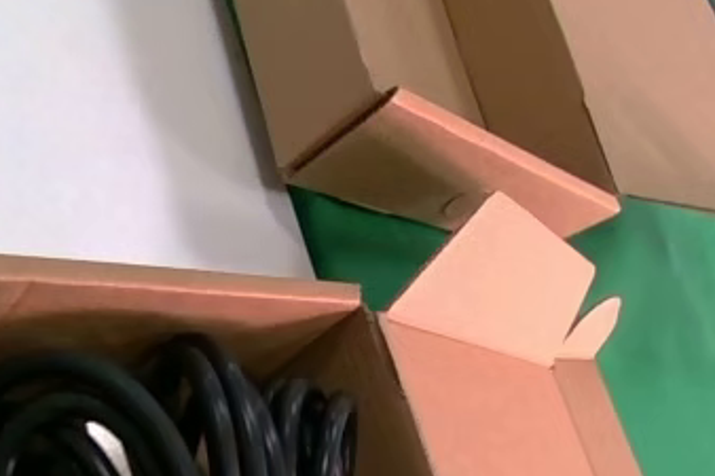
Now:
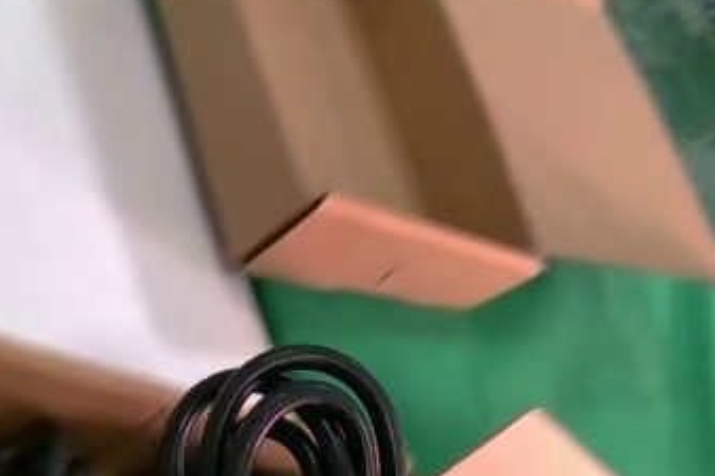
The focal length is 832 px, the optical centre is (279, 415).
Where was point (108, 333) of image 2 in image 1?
[133, 237]
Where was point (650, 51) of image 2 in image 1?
hidden
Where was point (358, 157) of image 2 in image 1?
[415, 77]
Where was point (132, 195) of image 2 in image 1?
[164, 85]
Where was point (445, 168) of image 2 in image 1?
[509, 96]
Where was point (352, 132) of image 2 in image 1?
[408, 48]
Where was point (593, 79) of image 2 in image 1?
[669, 13]
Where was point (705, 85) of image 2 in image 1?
out of view
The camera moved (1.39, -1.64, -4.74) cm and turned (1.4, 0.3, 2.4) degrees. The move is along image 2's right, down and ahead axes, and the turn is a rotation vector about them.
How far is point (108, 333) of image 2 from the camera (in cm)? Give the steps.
Match in image 1: (133, 237)
Lens distortion: small
Without the rotation = (133, 237) rotated by (-1.4, -0.3, -2.4) degrees = (122, 264)
Shift in y = 264 - 333 = -69 px
Pixels from centre = 264 - 415 = -151 px
Depth = (focal length * move down - pixels from centre * move ahead) / shift = (832 * (-1.64) - (-151) * (-4.74)) / (-69) = (-1364.48 - 715.74) / (-69) = -2080.22 / (-69) = 30.1 cm
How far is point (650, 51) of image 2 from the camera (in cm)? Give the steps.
Match in image 1: hidden, so can't triangulate
Estimated depth: about 347.1 cm
